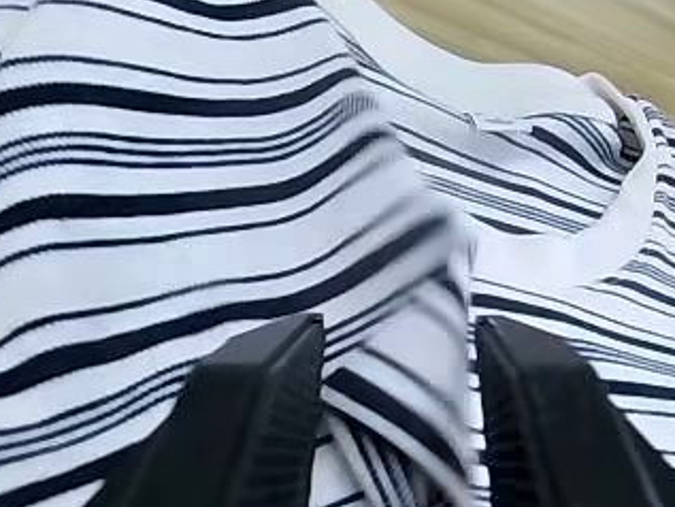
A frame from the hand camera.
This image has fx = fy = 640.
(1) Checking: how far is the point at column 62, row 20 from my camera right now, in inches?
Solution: 5.1 inches
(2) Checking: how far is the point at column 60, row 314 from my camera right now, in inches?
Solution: 4.0 inches
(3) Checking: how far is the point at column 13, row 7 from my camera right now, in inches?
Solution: 5.1 inches
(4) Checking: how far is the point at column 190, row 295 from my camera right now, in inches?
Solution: 4.4 inches
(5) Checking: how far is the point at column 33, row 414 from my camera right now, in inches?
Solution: 3.6 inches
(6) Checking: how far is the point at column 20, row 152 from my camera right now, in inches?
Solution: 4.4 inches
